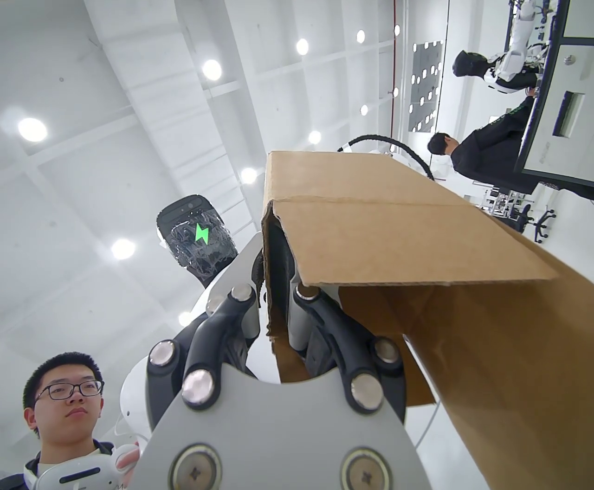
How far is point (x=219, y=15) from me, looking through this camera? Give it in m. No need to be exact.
Its depth is about 3.75 meters.
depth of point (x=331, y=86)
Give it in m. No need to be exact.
Somewhere near 5.66 meters.
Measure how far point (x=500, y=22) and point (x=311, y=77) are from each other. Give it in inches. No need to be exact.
Close to 177 inches.
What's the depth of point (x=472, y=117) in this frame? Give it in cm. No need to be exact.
Depth: 592 centimeters.
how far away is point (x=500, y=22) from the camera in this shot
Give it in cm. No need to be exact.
It's about 422 centimeters away.
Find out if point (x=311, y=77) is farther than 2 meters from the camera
Yes
